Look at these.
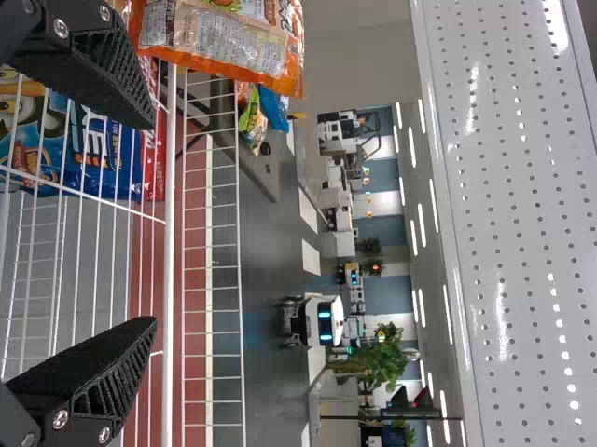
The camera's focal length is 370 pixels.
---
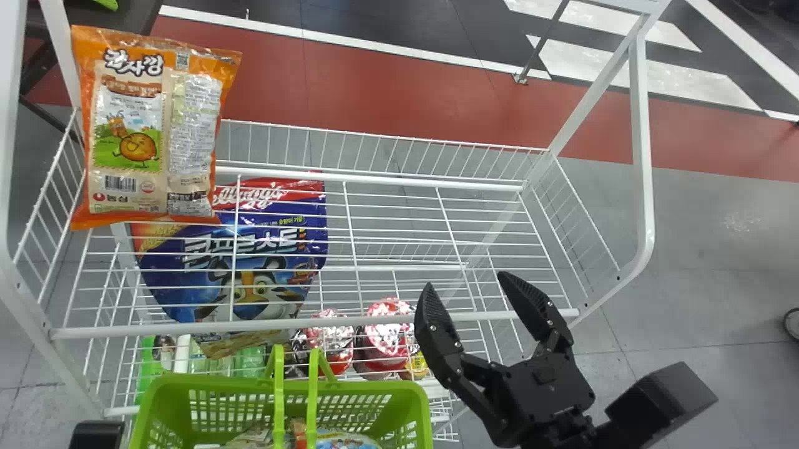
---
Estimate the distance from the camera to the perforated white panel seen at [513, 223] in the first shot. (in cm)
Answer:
39.4 centimetres from the camera.
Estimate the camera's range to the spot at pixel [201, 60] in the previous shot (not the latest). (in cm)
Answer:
45.1 centimetres from the camera.
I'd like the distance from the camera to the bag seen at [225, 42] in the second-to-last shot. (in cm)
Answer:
That's 44.4 centimetres.
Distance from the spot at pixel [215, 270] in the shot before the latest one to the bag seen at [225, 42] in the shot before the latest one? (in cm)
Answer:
About 258.2 centimetres, straight-line.
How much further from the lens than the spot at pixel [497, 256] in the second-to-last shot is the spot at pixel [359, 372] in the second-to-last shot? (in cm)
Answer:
616.9 centimetres behind.
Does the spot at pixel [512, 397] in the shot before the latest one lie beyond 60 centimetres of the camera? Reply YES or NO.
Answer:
NO.
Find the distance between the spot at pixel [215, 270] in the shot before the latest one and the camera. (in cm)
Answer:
It's 288.3 centimetres away.
